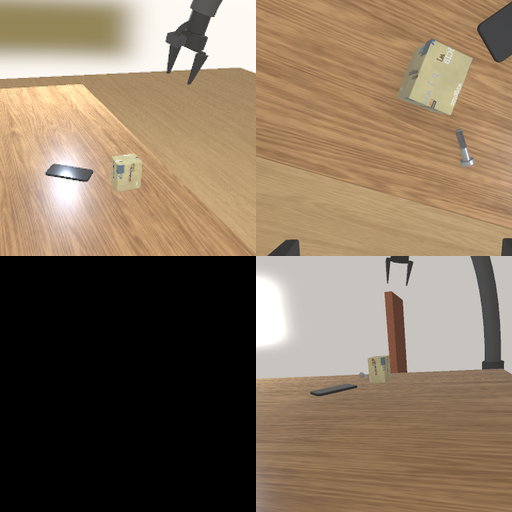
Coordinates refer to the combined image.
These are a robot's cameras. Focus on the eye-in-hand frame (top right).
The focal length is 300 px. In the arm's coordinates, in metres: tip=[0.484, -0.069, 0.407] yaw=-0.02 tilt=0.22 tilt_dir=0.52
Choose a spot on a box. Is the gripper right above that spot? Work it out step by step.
Box: pixel (434, 77)
Going straight down, the gripper lands at: (359, 130)
Offset right in the image ≈ 0.089 m
Offset up in the image ≈ 0.077 m
Image right, in the arm's axes = (cos(yaw), sin(yaw)) = (cos(-0.02), sin(-0.02)) = (1.000, -0.020)
Image up, in the arm's axes = (-sin(yaw), cos(yaw)) = (0.020, 1.000)
Move = offset right × image right + offset up × image up = 0.089 × (1.000, -0.020) + 0.077 × (0.020, 1.000) = (0.091, 0.075) m
Goal = tip + move = (0.484, -0.069) + (0.091, 0.075) = (0.575, 0.006) m
Length of the move = √(0.091² + 0.075²) = 0.118 m
Lined up (within 0.02 m)? 0.118 ≥ 0.02, so no
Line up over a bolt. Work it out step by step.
Bolt: pixel (464, 150)
Going straight down, the gripper lands at: (359, 130)
Offset right in the image ≈ 0.164 m
Offset up in the image ≈ -0.032 m
Image right, in the arm's axes = (cos(yaw), sin(yaw)) = (cos(-0.02), sin(-0.02)) = (1.000, -0.020)
Image up, in the arm's axes = (-sin(yaw), cos(yaw)) = (0.020, 1.000)
Move = offset right × image right + offset up × image up = 0.164 × (1.000, -0.020) + (-0.032) × (0.020, 1.000) = (0.163, -0.035) m
Goal = tip + move = (0.484, -0.069) + (0.163, -0.035) = (0.647, -0.104) m
Length of the move = √(0.163² + (-0.035)²) = 0.167 m
Already lined up (within 0.02 m)? 0.167 ≥ 0.02, so no
